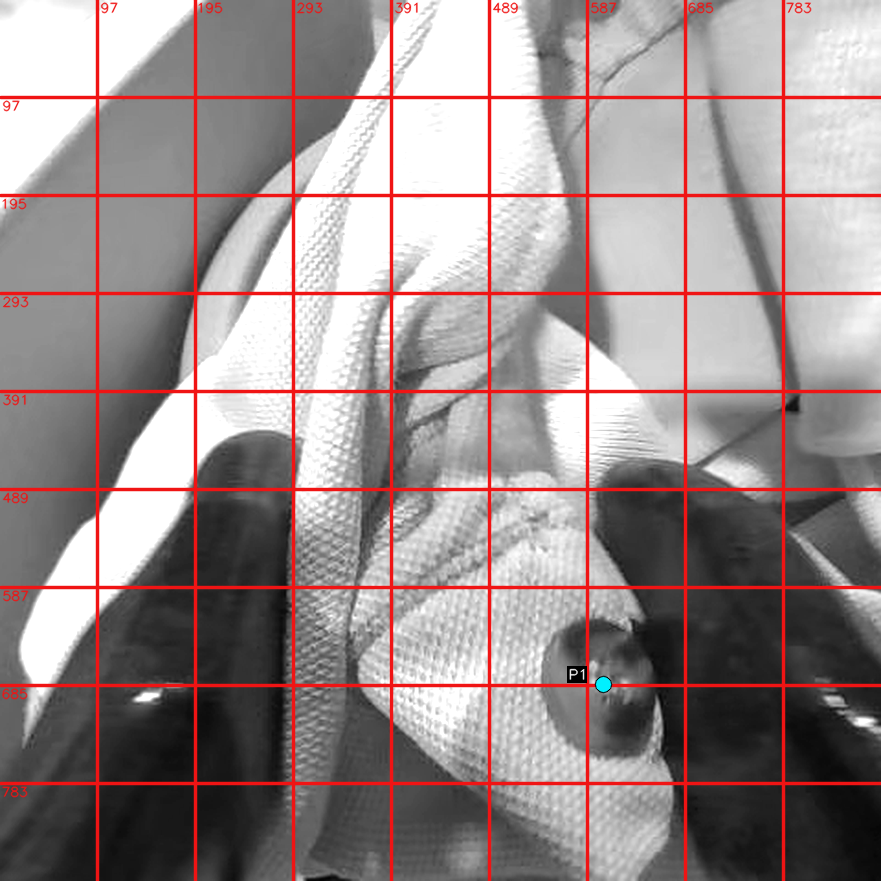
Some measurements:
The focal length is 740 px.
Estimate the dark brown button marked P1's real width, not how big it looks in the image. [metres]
0.011 m or so.
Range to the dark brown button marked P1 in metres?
Estimated at 0.068 m.
